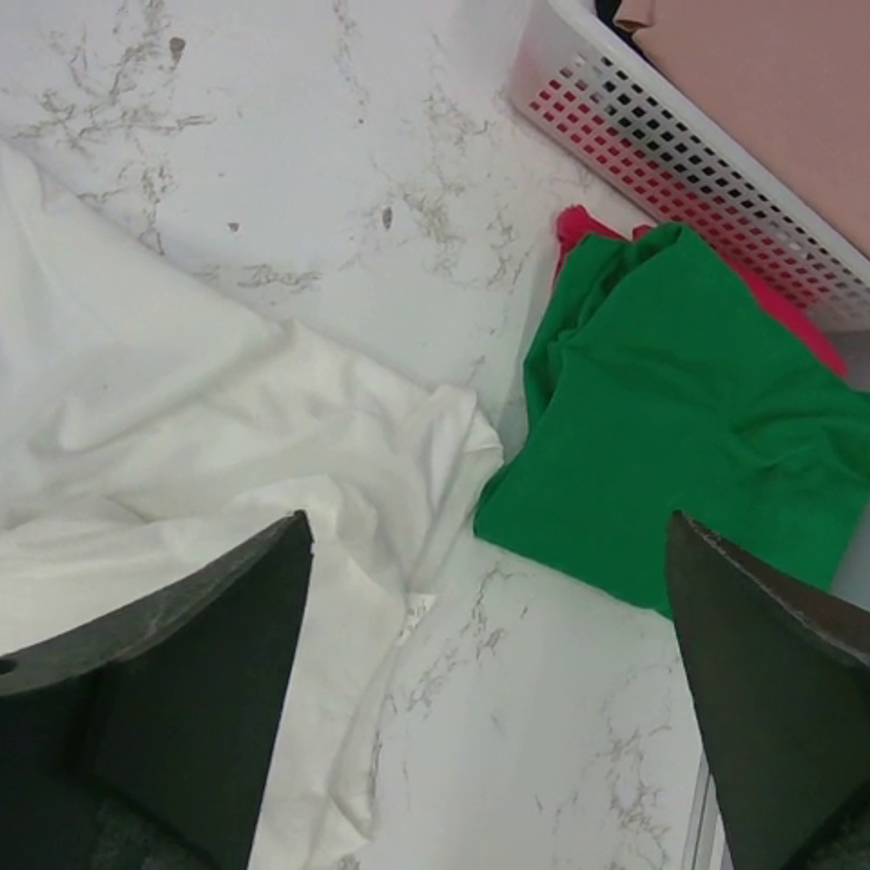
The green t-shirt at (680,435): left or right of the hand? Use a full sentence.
Measured against the claw, the green t-shirt at (680,435) lies right.

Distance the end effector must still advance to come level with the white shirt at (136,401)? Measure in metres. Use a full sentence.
In the pointing direction, the distance still to close between the jaws and the white shirt at (136,401) is 0.122m.

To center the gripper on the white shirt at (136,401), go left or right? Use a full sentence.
Relative to my fingers, the white shirt at (136,401) is on my left.

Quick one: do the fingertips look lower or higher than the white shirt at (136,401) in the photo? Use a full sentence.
In the photo, the fingertips appear lower than the white shirt at (136,401).

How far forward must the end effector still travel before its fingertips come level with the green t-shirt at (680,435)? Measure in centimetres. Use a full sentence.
The approach-axis offset between the TCP and the green t-shirt at (680,435) is 15.7cm.

